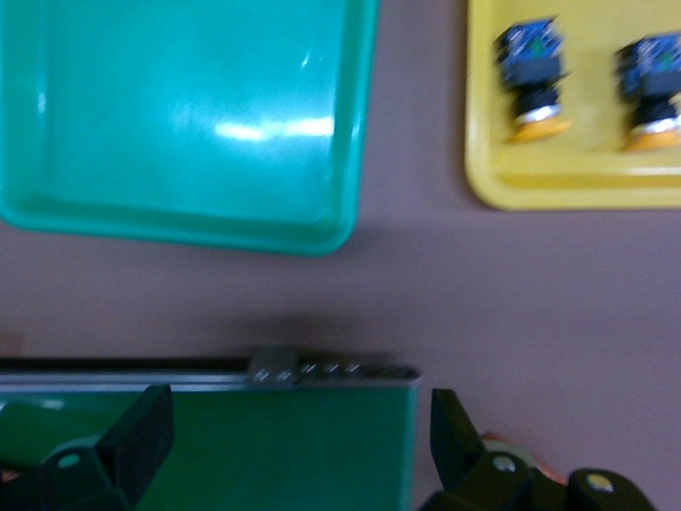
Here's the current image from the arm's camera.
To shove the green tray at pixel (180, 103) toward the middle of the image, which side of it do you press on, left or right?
Left.

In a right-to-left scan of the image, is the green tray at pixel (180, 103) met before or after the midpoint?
After.

